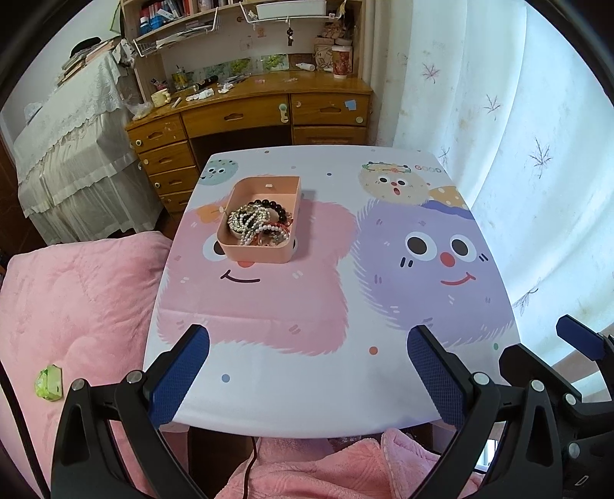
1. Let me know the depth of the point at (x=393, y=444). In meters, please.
0.172 m
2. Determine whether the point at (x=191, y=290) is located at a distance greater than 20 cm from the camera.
Yes
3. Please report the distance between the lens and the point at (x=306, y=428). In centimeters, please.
25.3 cm
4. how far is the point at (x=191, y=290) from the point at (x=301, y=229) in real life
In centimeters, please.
22.6 cm
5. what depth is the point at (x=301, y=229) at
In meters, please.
0.433 m
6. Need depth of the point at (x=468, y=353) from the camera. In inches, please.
11.3 in
